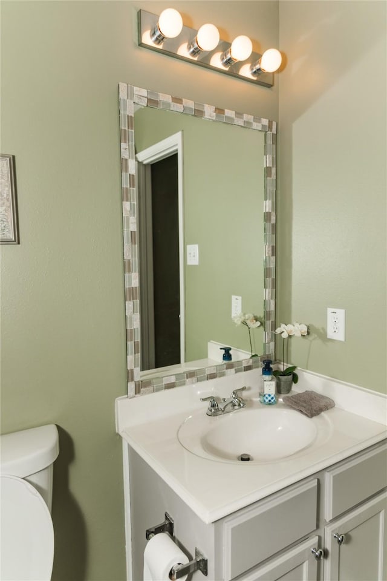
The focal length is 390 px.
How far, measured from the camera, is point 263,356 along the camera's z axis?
166 centimetres

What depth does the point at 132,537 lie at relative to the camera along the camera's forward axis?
4.39 feet

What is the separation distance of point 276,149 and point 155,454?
1.28 metres

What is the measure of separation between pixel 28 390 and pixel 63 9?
3.67 ft

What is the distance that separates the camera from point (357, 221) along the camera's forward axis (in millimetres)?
1359

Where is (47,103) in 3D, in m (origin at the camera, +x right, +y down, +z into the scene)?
(-0.42, -0.54, 1.13)

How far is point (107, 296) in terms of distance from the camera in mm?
1261

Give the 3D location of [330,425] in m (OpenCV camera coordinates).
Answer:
(0.46, 0.45, 1.31)

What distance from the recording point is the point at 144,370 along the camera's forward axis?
135cm

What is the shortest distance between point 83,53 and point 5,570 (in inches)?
56.7

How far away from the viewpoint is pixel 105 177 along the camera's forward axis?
1.24m

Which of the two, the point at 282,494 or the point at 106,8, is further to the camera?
the point at 106,8

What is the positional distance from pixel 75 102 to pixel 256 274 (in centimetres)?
92

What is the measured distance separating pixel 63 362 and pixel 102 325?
0.16 m

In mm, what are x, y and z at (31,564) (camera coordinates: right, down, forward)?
(-417, 706, 1006)

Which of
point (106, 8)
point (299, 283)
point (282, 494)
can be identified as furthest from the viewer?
point (299, 283)

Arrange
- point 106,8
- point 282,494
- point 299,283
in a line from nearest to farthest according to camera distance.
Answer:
point 282,494, point 106,8, point 299,283

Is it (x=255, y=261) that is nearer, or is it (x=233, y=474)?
(x=233, y=474)

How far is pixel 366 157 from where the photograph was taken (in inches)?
51.8

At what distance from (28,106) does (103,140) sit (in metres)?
0.23

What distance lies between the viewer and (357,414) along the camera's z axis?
138 centimetres

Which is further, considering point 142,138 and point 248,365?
point 248,365

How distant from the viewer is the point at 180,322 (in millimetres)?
1418
